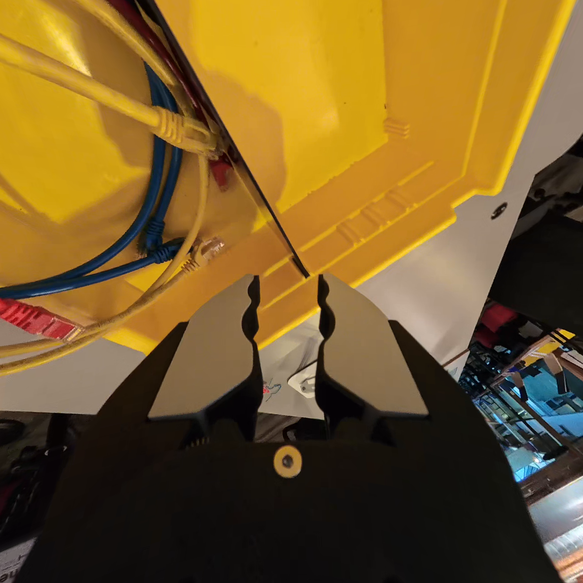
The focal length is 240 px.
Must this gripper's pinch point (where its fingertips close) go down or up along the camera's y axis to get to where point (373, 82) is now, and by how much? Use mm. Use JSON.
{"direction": "up", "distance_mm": 149}

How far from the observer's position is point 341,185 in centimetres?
21.5

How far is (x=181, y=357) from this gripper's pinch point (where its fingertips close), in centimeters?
7.9

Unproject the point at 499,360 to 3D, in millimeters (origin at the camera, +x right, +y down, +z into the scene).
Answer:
(3556, 1187, 4185)

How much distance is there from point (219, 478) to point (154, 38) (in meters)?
0.15

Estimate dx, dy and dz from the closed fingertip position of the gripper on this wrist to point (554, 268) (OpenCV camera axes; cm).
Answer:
(89.7, -7.2, 68.7)

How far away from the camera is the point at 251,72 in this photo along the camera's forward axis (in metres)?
0.15

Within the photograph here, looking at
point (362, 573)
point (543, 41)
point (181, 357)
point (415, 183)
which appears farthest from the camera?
point (415, 183)

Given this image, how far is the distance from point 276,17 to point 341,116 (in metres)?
0.07

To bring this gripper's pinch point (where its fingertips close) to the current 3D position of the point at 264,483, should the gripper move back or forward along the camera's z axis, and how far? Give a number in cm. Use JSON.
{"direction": "back", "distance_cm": 9.8}

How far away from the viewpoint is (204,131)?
0.12 meters

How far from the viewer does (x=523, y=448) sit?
4.64 m

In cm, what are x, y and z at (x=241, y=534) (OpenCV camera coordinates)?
(-0.8, 4.1, 4.1)

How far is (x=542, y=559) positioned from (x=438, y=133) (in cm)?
21.7

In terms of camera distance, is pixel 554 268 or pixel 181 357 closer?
pixel 181 357

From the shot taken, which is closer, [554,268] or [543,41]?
[543,41]

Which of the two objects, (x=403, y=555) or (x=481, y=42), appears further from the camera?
(x=481, y=42)

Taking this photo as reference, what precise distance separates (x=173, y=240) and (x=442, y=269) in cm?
54.0

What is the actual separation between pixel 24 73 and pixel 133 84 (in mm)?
44

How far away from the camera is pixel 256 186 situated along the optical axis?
0.393 ft

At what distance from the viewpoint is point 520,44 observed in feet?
0.38

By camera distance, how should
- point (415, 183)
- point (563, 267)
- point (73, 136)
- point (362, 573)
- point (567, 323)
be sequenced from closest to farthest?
point (362, 573) → point (73, 136) → point (415, 183) → point (563, 267) → point (567, 323)

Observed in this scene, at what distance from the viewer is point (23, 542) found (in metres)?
0.40

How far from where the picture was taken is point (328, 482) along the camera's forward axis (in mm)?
47

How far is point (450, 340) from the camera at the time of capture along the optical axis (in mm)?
1036

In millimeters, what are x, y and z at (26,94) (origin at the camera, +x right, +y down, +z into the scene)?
(-129, -96, 119)

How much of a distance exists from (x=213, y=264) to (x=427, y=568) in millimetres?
221
